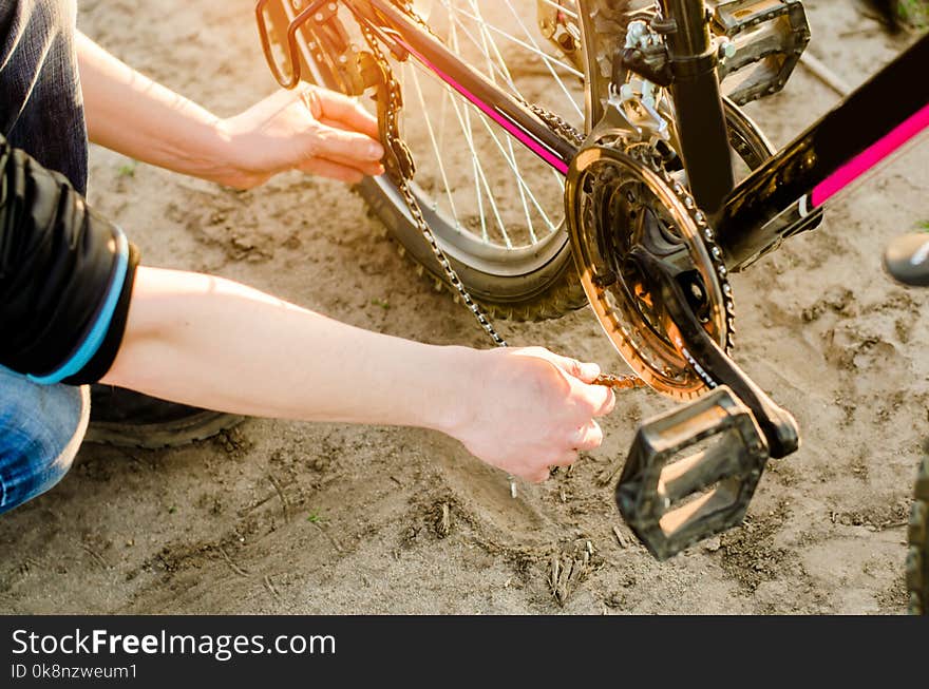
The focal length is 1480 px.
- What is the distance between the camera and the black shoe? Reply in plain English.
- From where the picture was taken, the black shoe is about 4.2 feet away.
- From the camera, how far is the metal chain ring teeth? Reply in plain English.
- In this image, the depth of the metal chain ring teeth is roughly 3.3 feet.
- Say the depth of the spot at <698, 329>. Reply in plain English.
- From where the picture was taken, the spot at <698, 329> is about 3.2 feet away.
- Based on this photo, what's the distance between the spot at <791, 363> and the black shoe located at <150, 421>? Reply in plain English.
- Measured point to point, the spot at <791, 363> and the black shoe located at <150, 421> are 1.8 feet apart.
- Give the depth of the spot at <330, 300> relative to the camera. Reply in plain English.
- The spot at <330, 300> is at a depth of 4.6 feet.
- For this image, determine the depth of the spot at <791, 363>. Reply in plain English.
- From where the picture was taken, the spot at <791, 363> is about 4.3 feet away.
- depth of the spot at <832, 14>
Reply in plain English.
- In camera coordinates, the spot at <832, 14> has a depth of 5.4 feet.
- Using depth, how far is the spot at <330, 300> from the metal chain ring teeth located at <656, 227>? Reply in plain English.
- Straight-line distance, the spot at <330, 300> to the metal chain ring teeth located at <656, 227>: 1.6 feet.
